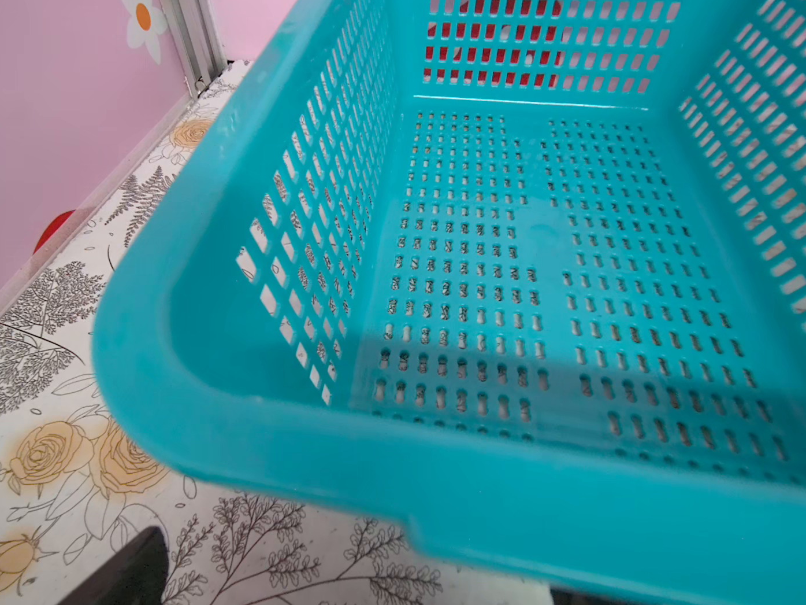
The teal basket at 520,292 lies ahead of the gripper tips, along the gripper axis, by 12.5 cm.
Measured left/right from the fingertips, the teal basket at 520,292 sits 8.6 cm to the right.
